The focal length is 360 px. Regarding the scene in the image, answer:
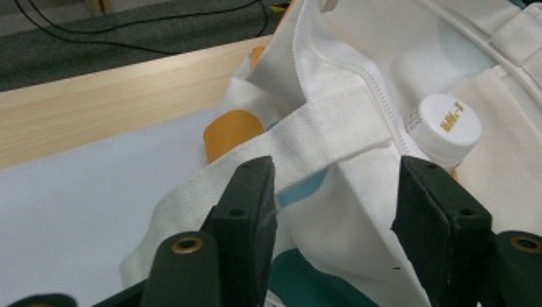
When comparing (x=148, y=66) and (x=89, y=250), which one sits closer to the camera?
(x=89, y=250)

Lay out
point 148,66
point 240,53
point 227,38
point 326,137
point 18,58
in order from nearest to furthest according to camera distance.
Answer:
1. point 326,137
2. point 148,66
3. point 240,53
4. point 18,58
5. point 227,38

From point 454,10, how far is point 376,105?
11.8 centimetres

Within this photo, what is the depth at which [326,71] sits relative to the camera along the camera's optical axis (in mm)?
138

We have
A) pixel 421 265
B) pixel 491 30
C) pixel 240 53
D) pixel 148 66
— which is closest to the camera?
pixel 421 265

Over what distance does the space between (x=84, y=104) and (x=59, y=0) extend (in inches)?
52.53

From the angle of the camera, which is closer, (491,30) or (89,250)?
(491,30)

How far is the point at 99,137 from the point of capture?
12.85 inches

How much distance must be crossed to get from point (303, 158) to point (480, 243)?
0.067 m

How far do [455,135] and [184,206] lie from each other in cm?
10.9

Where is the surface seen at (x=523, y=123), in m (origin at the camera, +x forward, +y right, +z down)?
(0.188, 0.142, -0.017)

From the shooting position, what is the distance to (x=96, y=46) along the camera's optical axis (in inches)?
51.53

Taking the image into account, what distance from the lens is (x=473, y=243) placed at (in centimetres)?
6.7

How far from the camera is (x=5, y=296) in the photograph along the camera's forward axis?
22.9 centimetres

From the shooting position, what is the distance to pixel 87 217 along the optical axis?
0.264 m

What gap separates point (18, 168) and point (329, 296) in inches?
9.57

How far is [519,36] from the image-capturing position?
19.0cm

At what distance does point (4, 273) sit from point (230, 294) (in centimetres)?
23.0

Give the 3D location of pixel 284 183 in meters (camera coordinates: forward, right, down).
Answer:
(0.117, 0.005, 0.010)

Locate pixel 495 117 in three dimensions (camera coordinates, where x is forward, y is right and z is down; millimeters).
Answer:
(195, 129, -21)

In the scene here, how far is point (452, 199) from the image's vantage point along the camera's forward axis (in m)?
0.074

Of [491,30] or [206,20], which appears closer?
[491,30]

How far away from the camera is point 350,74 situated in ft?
0.460
